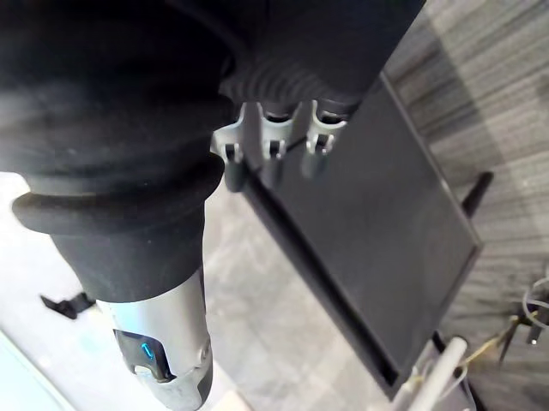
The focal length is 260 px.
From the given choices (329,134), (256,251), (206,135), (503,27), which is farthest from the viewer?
(503,27)

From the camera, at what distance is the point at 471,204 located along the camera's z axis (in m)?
0.605

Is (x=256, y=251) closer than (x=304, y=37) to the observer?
No

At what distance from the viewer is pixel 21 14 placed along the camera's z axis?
35 mm

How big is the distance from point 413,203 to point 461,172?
0.309 metres

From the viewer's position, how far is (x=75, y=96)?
0.040 metres

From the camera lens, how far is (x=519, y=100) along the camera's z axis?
1.638 ft

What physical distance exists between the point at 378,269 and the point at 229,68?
0.411 m

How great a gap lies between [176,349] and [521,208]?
32.80 inches

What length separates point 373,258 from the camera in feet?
1.342

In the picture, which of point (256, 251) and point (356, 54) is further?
point (256, 251)

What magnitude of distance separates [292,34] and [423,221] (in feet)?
1.634

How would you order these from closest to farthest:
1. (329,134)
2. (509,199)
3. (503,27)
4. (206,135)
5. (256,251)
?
1. (206,135)
2. (329,134)
3. (256,251)
4. (503,27)
5. (509,199)

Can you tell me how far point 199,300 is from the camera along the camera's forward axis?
0.273 ft

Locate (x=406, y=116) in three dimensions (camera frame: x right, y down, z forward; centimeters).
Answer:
(27.4, -19.0, 51.1)

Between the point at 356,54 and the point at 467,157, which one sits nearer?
the point at 356,54

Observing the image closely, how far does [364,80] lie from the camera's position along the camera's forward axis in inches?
3.43

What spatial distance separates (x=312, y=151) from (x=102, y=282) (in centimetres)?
13.7

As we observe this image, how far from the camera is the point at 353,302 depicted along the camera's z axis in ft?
1.244

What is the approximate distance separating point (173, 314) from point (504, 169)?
2.555 feet

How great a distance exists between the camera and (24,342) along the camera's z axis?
0.576m

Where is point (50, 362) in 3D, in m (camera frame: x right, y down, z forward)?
(-0.498, 0.347, 0.588)

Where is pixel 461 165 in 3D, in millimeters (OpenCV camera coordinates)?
(486, -117, 649)
